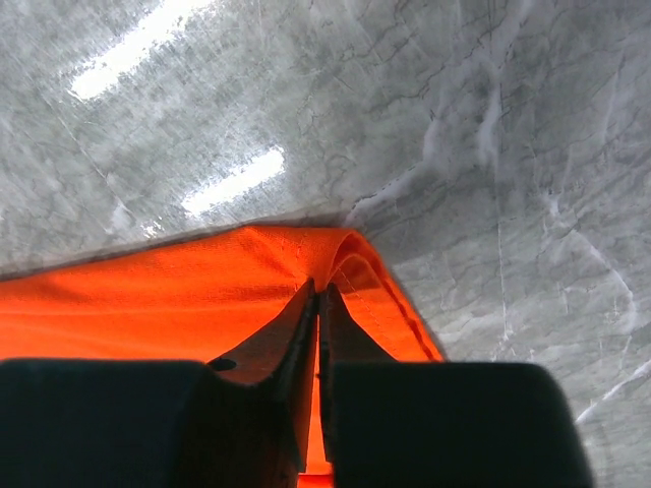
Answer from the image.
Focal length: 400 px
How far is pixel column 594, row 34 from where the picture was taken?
9.2 centimetres.
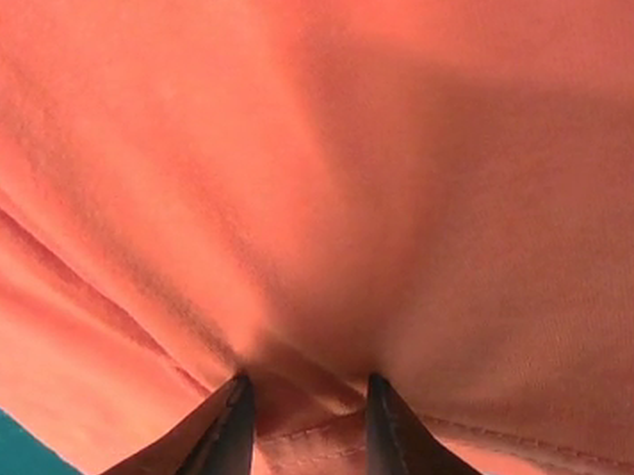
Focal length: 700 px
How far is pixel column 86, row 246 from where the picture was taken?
14.0 centimetres.
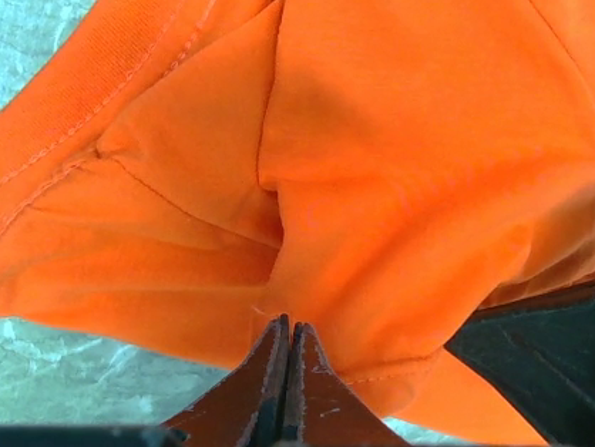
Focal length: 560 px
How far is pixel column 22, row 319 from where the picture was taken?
19.0 centimetres.
